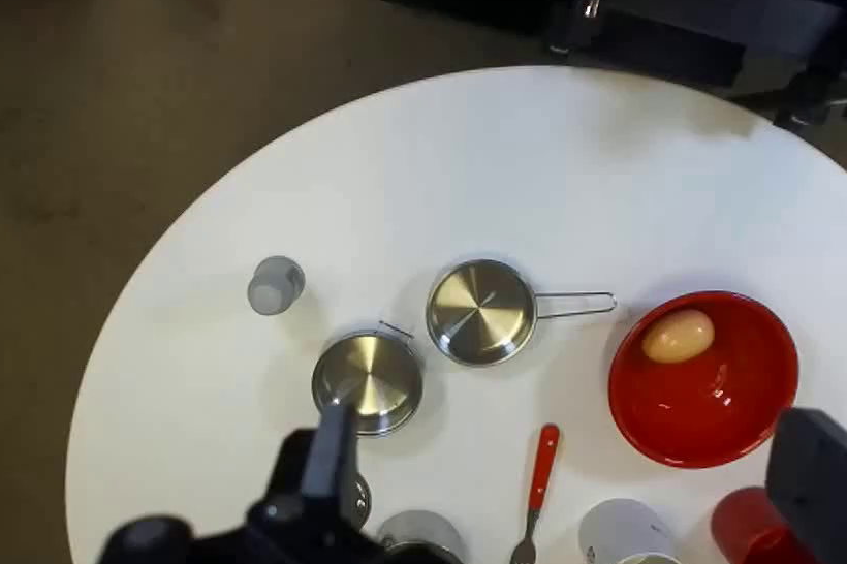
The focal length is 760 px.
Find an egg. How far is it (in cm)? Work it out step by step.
Location: (681, 334)
Edges: (645, 353), (709, 321)
Size in the image = √((709 − 645)² + (353 − 321)²) = 72 px
True size ≈ 6.3 cm
Depth = focal length × true size / size in the image = 760 × 6.3 / 72 = 66.5 cm
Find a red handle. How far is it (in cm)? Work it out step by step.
Location: (547, 444)
Edges: (534, 509), (552, 423)
Size in the image = √((552 − 534)² + (509 − 423)²) = 88 px
True size ≈ 9.0 cm
Depth = focal length × true size / size in the image = 760 × 9.0 / 88 = 77.7 cm
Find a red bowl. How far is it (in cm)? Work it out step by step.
Location: (694, 408)
Edges: (609, 379), (796, 379)
Size in the image = 796 − 609 = 187 px
True size ≈ 16.8 cm
Depth = focal length × true size / size in the image = 760 × 16.8 / 187 = 68.3 cm
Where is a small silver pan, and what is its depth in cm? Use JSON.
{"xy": [483, 315], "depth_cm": 70.1}
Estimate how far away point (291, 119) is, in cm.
139.4
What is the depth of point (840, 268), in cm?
68.9
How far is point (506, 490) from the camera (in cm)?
76.0
